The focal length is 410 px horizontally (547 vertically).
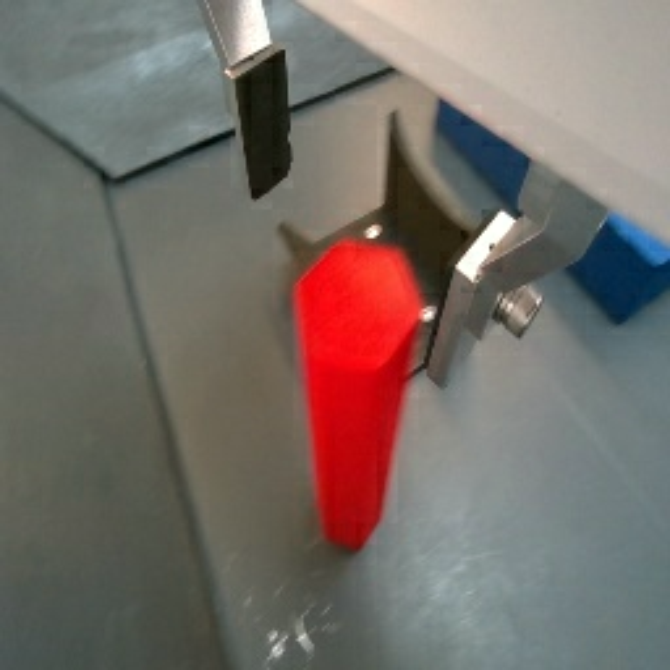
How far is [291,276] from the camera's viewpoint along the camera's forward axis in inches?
13.35

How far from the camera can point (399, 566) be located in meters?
0.236

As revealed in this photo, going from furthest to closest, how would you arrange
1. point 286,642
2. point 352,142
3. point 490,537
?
point 352,142, point 490,537, point 286,642

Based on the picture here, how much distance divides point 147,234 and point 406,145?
0.233 meters

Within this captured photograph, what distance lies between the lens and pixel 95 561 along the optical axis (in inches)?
7.70

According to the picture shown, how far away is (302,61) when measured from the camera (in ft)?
1.450

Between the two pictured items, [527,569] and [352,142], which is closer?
[527,569]

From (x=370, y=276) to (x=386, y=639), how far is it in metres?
0.162

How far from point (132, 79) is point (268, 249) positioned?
0.196 meters

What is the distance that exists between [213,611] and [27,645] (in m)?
0.089

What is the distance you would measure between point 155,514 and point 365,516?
0.389ft

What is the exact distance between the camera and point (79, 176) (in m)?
0.372

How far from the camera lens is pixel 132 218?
378 millimetres

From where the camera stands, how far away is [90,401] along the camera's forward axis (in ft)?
0.803

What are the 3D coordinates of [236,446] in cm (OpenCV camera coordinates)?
(-6.1, 5.6, 27.3)

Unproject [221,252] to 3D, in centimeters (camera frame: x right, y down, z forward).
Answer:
(-9.2, -5.4, 35.4)

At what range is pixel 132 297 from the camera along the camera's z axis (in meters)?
0.335

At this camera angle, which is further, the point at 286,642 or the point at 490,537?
the point at 490,537

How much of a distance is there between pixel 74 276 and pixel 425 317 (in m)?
0.259

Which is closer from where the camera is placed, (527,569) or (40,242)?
(527,569)

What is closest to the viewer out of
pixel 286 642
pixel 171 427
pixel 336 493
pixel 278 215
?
pixel 336 493

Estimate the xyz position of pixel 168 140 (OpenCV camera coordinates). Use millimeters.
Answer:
(-159, -147, 407)

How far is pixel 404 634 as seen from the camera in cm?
22.0
